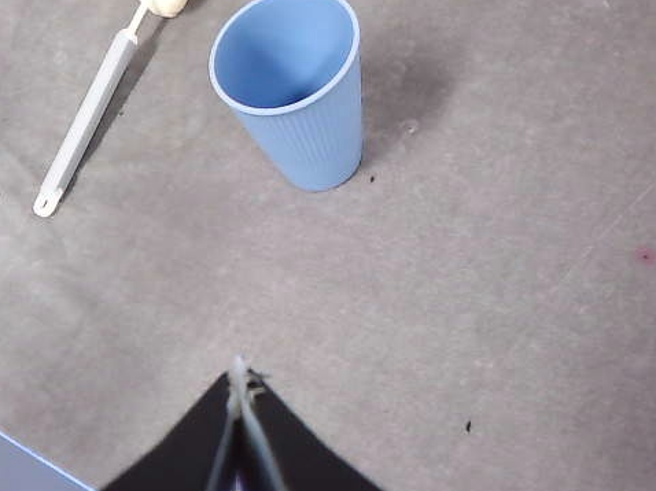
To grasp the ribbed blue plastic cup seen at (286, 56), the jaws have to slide right.
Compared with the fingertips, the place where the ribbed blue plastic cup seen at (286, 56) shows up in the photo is higher.
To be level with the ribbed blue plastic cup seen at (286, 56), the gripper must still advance 0.288 m.
